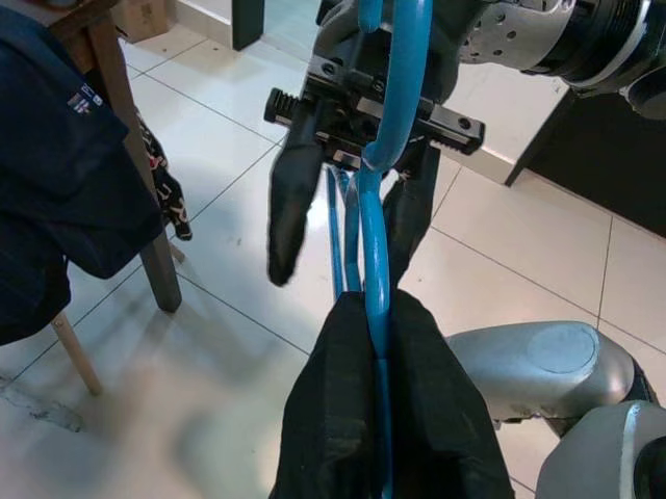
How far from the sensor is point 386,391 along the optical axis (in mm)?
78

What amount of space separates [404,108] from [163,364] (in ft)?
3.111

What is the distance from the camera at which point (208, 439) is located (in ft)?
2.734

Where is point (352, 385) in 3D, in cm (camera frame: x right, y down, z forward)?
(0.2, 2.1, 6.6)

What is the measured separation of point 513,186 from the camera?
1.418 m

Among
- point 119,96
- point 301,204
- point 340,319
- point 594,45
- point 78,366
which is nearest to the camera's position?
point 340,319

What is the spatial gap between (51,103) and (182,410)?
67.0cm

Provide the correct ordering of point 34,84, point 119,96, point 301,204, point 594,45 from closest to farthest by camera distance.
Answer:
point 301,204 → point 594,45 → point 34,84 → point 119,96

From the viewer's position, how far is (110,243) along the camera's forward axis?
0.500m

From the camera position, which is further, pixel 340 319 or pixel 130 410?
pixel 130 410

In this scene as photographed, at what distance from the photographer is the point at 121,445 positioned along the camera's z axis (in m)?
0.823

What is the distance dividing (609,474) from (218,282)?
2.929ft

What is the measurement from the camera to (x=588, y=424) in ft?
1.047

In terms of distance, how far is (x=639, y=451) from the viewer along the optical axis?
10.62 inches

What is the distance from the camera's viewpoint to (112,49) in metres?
0.482

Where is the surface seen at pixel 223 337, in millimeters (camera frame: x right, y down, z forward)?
(-253, 195, 948)

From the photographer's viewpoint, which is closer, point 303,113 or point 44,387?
point 303,113

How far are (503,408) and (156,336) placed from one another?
0.762 metres

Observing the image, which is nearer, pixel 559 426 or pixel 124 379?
pixel 559 426

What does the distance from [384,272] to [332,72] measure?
10.6cm

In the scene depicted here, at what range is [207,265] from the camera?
105.3 centimetres

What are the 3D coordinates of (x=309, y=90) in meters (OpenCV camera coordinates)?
(-0.011, -0.063, 0.170)

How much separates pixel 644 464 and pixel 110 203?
515 mm
